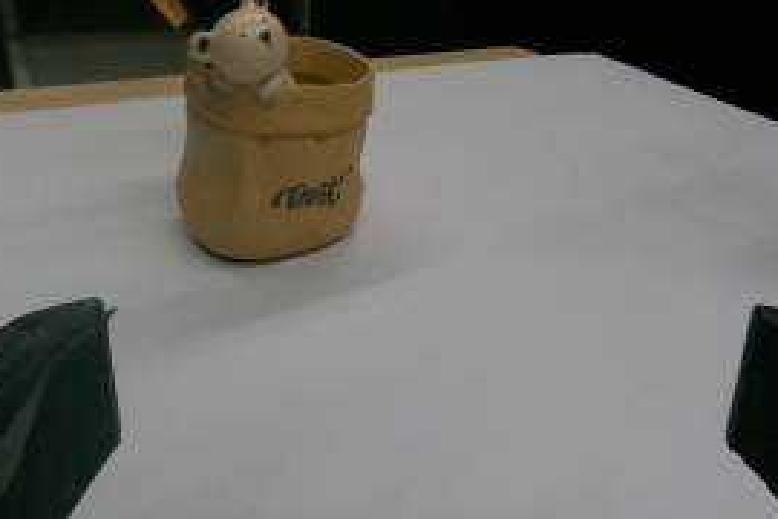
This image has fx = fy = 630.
- How wide is the tan sack-shaped pot from the gripper's point of view?
- Around 74mm
